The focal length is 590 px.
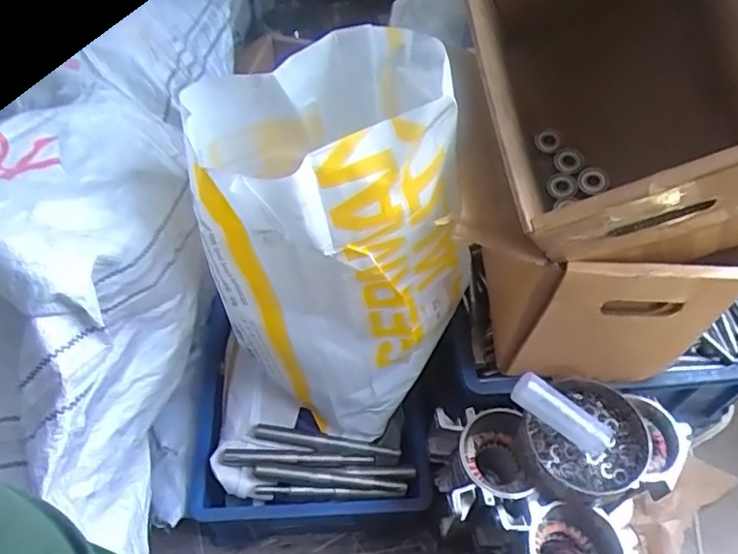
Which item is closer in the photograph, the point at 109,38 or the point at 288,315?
the point at 288,315

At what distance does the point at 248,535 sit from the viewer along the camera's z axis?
2.678ft

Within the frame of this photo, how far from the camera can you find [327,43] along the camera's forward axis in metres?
0.560

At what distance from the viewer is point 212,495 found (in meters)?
0.732

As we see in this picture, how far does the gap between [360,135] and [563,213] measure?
0.164 meters

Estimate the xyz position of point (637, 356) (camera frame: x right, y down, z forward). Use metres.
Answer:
(0.290, 0.086, 0.634)

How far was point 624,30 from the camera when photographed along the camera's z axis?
65.9 cm

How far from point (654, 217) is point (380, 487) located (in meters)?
0.462

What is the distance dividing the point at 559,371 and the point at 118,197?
0.486 meters

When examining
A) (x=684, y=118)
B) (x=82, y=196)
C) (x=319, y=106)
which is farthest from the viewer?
(x=684, y=118)

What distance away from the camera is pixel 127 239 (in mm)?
471

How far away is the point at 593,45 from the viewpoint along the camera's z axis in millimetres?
669

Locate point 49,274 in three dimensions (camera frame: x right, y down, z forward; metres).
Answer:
(-0.225, -0.002, 0.414)

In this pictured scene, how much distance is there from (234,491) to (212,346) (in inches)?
9.03

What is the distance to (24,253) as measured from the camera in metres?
0.415

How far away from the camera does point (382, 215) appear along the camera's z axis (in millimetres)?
487

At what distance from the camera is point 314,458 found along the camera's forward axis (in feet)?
2.426

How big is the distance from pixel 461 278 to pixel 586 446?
22.2 centimetres

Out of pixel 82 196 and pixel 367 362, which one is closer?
pixel 82 196

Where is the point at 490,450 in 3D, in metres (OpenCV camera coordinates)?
(0.141, 0.201, 0.679)

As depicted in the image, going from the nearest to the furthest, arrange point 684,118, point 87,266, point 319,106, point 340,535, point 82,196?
point 87,266, point 82,196, point 319,106, point 684,118, point 340,535

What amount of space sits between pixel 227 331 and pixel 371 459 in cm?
28.2
